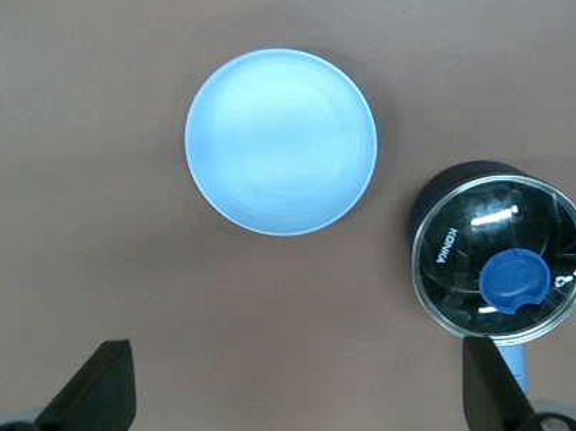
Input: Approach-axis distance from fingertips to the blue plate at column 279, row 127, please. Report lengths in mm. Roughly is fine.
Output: 439
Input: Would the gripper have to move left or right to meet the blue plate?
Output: left
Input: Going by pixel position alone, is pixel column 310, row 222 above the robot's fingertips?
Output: yes
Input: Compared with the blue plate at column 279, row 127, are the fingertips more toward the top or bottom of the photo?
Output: bottom
